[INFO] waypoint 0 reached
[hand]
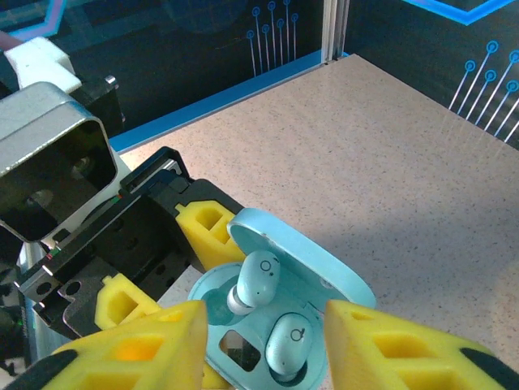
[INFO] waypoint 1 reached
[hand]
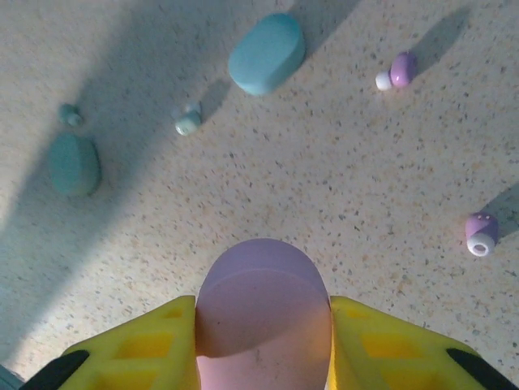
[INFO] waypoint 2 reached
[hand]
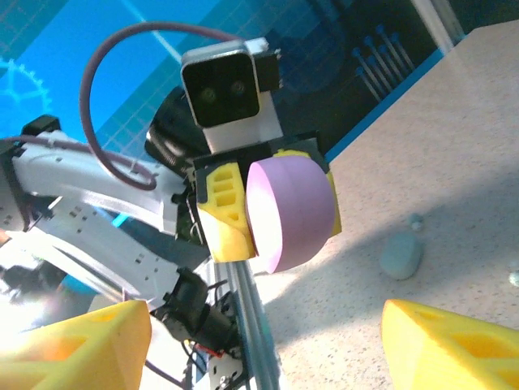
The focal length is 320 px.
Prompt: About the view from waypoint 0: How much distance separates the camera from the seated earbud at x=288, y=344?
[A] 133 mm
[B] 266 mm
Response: [A] 133 mm

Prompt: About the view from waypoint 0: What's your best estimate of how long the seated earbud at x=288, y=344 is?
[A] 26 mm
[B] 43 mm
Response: [A] 26 mm

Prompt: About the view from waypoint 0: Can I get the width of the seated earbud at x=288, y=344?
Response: 17 mm

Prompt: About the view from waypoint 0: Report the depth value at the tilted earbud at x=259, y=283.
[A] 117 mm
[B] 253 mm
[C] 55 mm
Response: [A] 117 mm

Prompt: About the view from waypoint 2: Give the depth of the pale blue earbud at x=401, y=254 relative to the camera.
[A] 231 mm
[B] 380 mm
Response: [B] 380 mm

